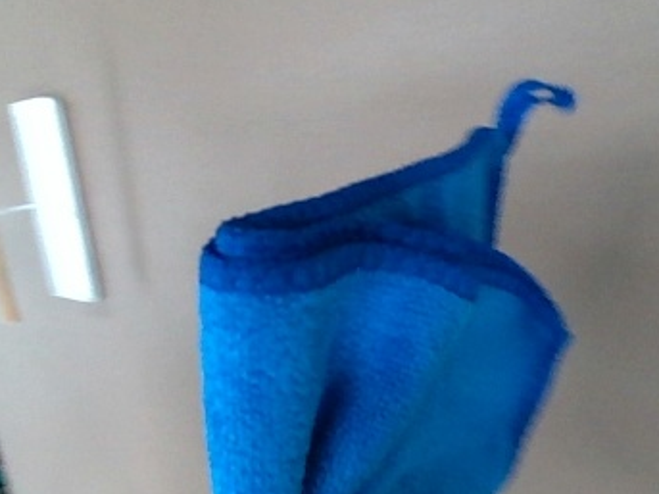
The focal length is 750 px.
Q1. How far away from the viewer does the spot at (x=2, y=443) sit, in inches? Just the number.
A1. 53.9

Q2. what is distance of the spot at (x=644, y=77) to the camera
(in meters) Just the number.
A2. 0.365

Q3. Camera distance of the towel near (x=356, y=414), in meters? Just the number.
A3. 0.120

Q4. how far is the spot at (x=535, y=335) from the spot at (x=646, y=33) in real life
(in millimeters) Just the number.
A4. 280

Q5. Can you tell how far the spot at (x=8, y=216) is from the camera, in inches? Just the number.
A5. 41.3

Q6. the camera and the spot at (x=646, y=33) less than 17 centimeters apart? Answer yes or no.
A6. no

